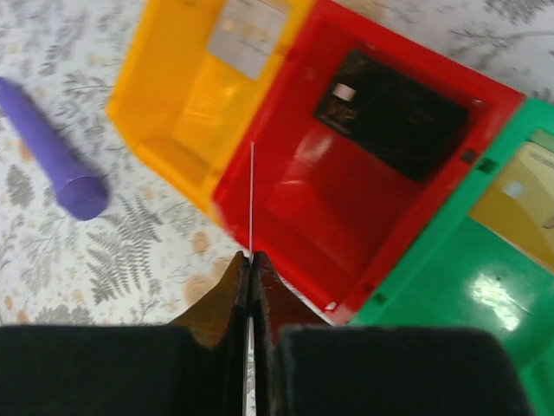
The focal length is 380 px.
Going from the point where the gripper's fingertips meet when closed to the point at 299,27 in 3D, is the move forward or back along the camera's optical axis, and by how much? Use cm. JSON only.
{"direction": "forward", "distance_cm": 6.9}

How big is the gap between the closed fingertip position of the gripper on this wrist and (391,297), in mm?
103

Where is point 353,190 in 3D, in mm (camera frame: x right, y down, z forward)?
(58, -14, 292)

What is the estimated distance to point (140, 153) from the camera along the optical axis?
32.8cm

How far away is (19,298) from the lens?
50.8cm

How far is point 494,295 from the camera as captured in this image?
0.856 feet

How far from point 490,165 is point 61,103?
441mm

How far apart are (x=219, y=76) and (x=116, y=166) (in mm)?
159

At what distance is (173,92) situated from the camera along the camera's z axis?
32.7cm

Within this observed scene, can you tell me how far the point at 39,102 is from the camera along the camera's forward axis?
442mm

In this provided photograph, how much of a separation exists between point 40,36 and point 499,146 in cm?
49.1

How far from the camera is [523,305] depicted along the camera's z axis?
255mm

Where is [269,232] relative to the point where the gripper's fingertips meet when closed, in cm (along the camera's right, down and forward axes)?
(0.4, -0.1, 14.5)

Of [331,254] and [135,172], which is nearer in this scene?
[331,254]

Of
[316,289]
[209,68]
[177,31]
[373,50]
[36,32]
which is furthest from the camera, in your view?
[36,32]

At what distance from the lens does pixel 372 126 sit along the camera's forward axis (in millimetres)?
262

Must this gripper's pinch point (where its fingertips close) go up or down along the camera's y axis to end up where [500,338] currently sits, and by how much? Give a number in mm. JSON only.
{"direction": "down", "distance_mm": 69}

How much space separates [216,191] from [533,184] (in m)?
0.193

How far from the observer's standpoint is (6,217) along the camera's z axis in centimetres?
49.9

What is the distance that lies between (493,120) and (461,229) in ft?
0.332

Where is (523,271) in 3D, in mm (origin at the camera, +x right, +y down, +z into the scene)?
(161, 42, 253)

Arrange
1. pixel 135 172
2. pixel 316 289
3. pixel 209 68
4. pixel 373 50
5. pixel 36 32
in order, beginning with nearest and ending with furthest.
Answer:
pixel 373 50, pixel 316 289, pixel 209 68, pixel 135 172, pixel 36 32

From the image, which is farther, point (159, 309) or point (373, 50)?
point (159, 309)

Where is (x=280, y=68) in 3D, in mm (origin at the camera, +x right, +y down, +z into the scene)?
(2, -84, 225)

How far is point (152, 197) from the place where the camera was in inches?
15.05

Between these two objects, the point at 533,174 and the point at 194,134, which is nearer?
the point at 533,174

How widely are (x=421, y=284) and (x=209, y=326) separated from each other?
0.781 ft
